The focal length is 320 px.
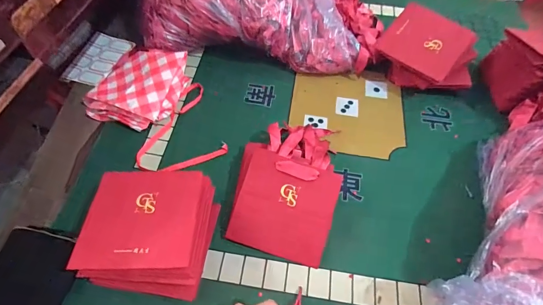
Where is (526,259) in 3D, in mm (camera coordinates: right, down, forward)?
(279, 118, 353)

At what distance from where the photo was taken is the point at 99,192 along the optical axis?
0.429 meters

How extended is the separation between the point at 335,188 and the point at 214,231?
188 millimetres

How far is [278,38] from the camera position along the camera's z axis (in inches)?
24.16

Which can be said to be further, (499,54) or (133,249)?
(499,54)

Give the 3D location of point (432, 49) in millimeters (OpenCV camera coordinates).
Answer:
(302, -194, 603)

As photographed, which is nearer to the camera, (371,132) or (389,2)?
(371,132)

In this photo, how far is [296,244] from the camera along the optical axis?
0.464 metres

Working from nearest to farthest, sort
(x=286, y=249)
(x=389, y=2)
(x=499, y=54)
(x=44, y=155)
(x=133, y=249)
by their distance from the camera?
(x=133, y=249) < (x=286, y=249) < (x=44, y=155) < (x=499, y=54) < (x=389, y=2)

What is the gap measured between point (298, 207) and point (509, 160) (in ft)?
1.046

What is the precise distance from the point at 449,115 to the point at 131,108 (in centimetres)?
58.0

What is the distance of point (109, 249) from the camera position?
383mm

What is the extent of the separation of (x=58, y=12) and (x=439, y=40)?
2.099 feet

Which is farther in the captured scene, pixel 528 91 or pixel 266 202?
pixel 528 91

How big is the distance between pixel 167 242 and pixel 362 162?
0.343m

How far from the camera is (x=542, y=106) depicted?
0.553m

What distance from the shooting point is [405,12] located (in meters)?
0.627

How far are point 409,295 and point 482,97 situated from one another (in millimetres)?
418

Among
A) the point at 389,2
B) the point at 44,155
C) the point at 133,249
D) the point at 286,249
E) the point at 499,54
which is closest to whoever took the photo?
the point at 133,249

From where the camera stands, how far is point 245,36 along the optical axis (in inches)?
24.12

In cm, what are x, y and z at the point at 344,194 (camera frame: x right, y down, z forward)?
(11.9, 6.9, 52.5)

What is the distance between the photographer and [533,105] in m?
0.566

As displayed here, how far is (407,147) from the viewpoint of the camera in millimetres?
579
